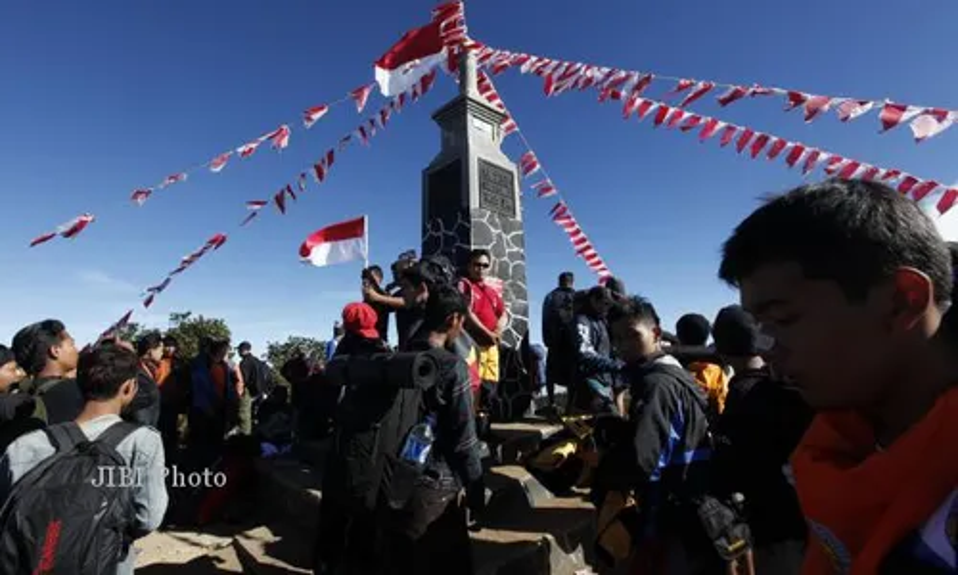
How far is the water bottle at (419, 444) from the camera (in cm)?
271.0
